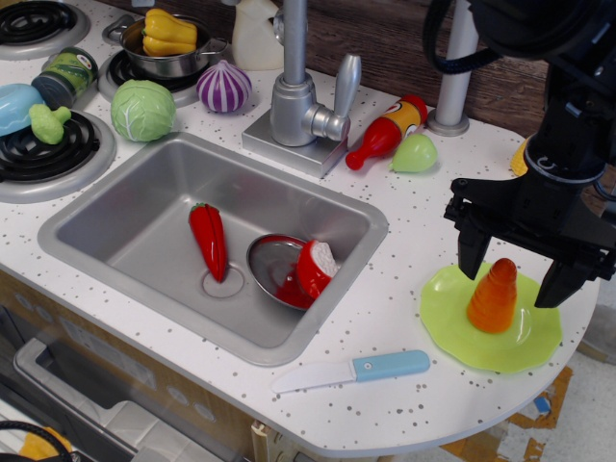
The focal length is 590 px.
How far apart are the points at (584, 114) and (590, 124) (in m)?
0.006
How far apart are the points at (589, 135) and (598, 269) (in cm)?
10.1
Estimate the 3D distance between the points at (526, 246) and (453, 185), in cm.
5.8
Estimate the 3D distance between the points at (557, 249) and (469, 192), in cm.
6.1
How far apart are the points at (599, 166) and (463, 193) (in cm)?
7.5
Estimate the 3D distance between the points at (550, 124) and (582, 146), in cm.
2.1
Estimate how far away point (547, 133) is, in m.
0.292
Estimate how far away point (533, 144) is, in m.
0.304
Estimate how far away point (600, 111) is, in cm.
26.9
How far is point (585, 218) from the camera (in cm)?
33.2
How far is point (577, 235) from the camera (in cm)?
32.4
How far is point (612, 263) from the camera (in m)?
0.331
